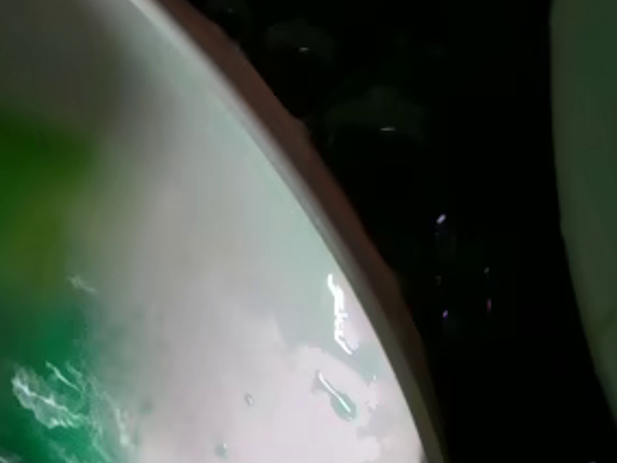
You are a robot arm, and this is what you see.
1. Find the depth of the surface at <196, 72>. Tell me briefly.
Relative to the camera, the surface at <196, 72> sits at a depth of 8.4 cm.
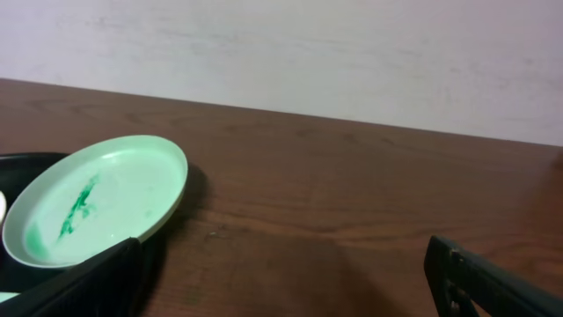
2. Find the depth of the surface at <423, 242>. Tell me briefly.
Relative to the camera, the surface at <423, 242> sits at a depth of 33.9 cm.
